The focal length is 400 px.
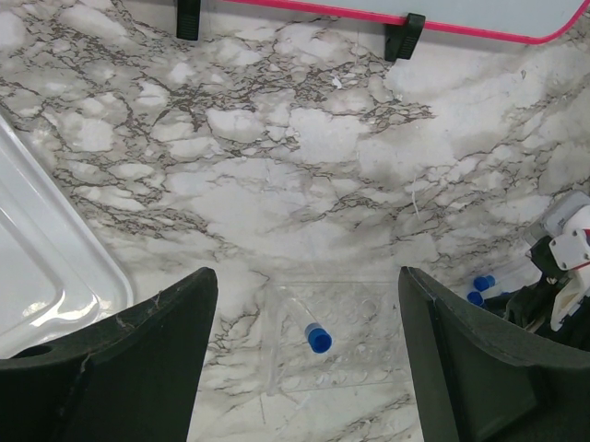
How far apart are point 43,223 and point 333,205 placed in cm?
19.4

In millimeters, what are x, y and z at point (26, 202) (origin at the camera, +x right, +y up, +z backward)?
(-159, 11, -251)

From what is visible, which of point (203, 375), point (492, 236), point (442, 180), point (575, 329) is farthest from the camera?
point (492, 236)

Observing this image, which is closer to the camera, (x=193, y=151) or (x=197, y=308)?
(x=197, y=308)

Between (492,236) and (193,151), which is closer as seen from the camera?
(193,151)

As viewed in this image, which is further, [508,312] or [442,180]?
[442,180]

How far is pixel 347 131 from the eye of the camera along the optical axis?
311 mm

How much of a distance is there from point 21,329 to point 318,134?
0.770 feet

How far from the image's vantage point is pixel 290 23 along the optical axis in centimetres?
28.7

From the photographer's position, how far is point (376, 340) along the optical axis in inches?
13.79

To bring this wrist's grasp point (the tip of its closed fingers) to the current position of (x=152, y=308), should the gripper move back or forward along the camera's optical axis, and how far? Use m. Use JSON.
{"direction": "back", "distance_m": 0.046}

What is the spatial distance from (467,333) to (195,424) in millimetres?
295

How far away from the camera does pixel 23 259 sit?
254 millimetres

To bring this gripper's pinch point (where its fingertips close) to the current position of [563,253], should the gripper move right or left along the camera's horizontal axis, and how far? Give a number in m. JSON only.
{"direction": "right", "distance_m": 0.142}

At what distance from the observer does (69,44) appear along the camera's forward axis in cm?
25.5

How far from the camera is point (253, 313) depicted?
314 mm

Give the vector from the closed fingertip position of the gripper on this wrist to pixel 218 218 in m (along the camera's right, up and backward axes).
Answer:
(-0.061, 0.022, -0.147)

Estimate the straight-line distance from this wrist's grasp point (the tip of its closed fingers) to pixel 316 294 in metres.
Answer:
0.183

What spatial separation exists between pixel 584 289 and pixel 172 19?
1.007ft

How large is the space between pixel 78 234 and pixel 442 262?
0.946 feet

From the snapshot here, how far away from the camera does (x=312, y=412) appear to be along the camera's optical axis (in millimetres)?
344

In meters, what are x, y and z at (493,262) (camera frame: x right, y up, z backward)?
(0.194, -0.041, -0.373)

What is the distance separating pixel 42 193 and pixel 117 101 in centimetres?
7.3

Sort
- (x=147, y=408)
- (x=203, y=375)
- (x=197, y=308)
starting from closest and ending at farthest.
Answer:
(x=147, y=408) < (x=197, y=308) < (x=203, y=375)

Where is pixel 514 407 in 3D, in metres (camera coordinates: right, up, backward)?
(0.034, -0.029, -0.058)

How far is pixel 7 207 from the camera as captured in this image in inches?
9.77

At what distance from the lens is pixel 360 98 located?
31.0cm
